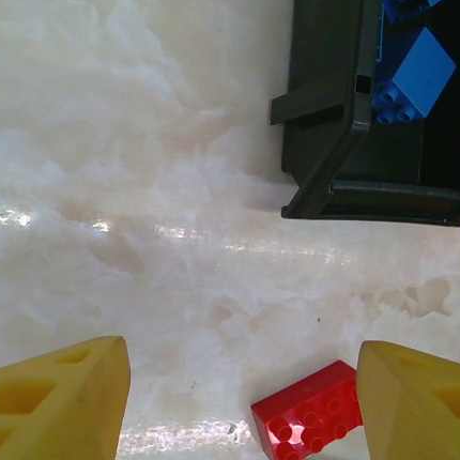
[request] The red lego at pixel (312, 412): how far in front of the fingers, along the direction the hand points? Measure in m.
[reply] 0.089
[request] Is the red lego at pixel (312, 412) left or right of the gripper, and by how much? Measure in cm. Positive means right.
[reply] 3.9
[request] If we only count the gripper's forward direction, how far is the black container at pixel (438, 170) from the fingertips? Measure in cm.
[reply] 17.4
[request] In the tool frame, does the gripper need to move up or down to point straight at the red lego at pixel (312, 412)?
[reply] down
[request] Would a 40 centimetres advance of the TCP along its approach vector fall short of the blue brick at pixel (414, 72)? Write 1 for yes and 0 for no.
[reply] 0
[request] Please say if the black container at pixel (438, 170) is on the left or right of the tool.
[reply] right
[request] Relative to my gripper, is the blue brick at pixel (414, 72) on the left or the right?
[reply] right
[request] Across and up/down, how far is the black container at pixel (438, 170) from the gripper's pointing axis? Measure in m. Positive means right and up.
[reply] (0.120, -0.022)
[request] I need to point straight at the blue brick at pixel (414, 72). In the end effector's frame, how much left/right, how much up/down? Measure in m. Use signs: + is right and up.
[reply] (0.092, 0.038)
